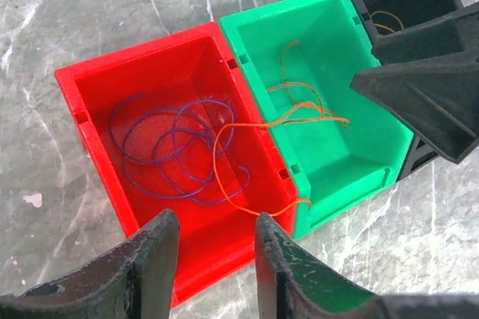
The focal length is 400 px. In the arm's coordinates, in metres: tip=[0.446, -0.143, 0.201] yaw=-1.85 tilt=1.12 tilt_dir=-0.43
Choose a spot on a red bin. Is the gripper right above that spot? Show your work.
Red bin: pixel (146, 50)
Going straight down, the gripper lands at: (155, 239)
Offset right in the picture ≈ -0.022 m
Offset up in the picture ≈ 0.124 m
Picture right, in the arm's axes = (cos(yaw), sin(yaw)) = (cos(-1.85), sin(-1.85)) = (-0.276, -0.961)
Picture up, in the arm's axes = (-sin(yaw), cos(yaw)) = (0.961, -0.276)
Move = offset right × picture right + offset up × picture up = -0.022 × (-0.276, -0.961) + 0.124 × (0.961, -0.276) = (0.125, -0.013) m
Target = tip + move = (0.446, -0.143) + (0.125, -0.013) = (0.571, -0.156) m
Distance to move = √(0.125² + (-0.013)²) = 0.126 m
Lined up (within 0.02 m)? 0.126 ≥ 0.02, so no
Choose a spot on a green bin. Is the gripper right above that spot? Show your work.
Green bin: pixel (380, 129)
Going straight down, the gripper lands at: (155, 239)
Offset right in the picture ≈ 0.184 m
Offset up in the picture ≈ 0.098 m
Picture right, in the arm's axes = (cos(yaw), sin(yaw)) = (cos(-1.85), sin(-1.85)) = (-0.276, -0.961)
Picture up, in the arm's axes = (-sin(yaw), cos(yaw)) = (0.961, -0.276)
Move = offset right × picture right + offset up × picture up = 0.184 × (-0.276, -0.961) + 0.098 × (0.961, -0.276) = (0.043, -0.204) m
Target = tip + move = (0.446, -0.143) + (0.043, -0.204) = (0.489, -0.347) m
Distance to move = √(0.043² + (-0.204)²) = 0.208 m
Lined up (within 0.02 m)? 0.208 ≥ 0.02, so no
